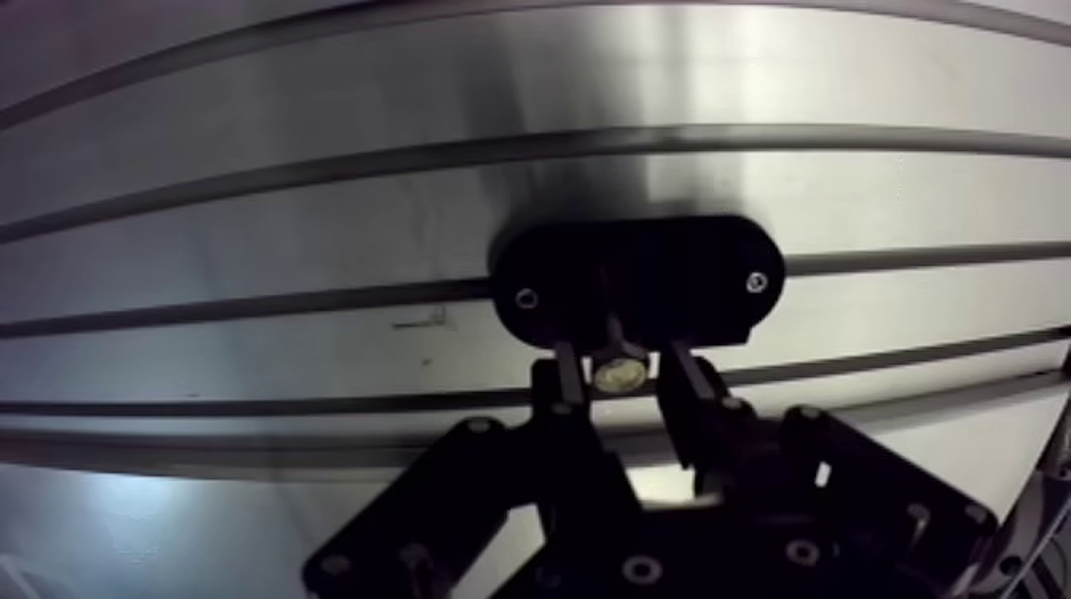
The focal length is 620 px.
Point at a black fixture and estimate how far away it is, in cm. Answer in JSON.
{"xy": [703, 274], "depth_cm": 20.0}
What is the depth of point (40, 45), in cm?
16.7
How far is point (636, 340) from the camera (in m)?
0.195
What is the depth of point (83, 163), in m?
0.192
